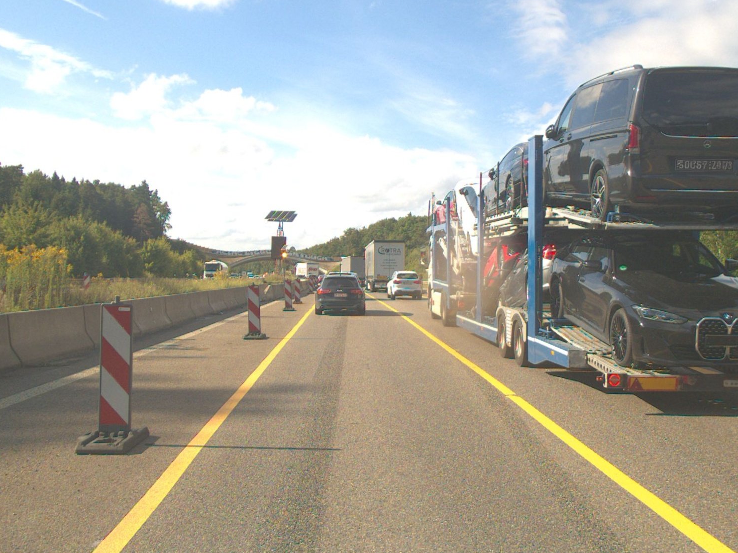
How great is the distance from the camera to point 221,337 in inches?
747

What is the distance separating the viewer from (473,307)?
22315 mm

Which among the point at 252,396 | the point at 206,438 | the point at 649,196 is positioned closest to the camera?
the point at 206,438

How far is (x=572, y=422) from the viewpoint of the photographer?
8268 millimetres

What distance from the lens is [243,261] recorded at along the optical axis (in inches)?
750

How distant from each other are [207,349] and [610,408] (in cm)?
935

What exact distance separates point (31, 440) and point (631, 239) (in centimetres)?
724

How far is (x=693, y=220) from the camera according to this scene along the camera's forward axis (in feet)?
29.1

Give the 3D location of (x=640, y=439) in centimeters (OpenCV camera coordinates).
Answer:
(253, 145, 745)

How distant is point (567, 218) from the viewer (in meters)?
11.3

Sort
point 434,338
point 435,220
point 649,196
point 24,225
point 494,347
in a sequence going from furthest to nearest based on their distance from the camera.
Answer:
point 24,225, point 435,220, point 434,338, point 494,347, point 649,196

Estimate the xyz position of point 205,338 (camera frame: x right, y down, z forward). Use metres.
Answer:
(-3.82, 1.38, 18.83)

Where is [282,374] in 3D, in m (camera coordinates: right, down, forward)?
(-1.29, 1.40, 12.07)

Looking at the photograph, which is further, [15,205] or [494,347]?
[15,205]

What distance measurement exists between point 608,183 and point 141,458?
21.0ft

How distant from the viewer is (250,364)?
13.4 m

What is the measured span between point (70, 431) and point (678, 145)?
22.5 ft

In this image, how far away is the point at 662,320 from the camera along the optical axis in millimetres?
8755

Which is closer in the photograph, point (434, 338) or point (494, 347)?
point (494, 347)

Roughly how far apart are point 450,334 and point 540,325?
319 inches

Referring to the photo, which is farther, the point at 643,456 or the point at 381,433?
the point at 381,433

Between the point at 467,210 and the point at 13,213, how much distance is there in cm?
6106

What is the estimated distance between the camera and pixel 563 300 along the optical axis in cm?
1213
